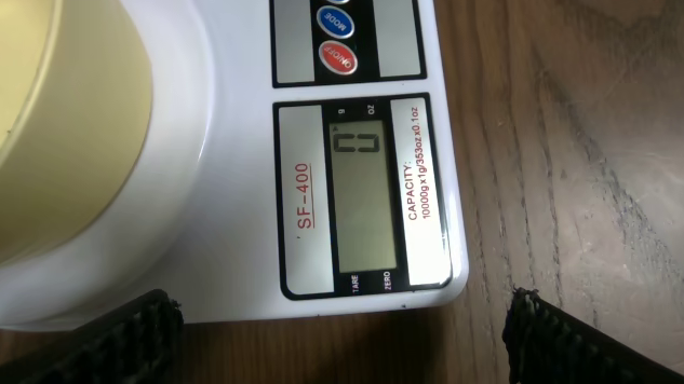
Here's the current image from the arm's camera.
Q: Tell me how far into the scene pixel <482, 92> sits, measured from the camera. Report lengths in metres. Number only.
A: 0.139
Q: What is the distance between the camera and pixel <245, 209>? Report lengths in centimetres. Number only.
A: 12.0
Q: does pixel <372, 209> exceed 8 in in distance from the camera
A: No
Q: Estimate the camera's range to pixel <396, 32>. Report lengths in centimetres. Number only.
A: 13.2
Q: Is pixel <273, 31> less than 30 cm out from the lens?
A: Yes
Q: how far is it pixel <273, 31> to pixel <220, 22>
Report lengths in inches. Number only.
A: 0.9
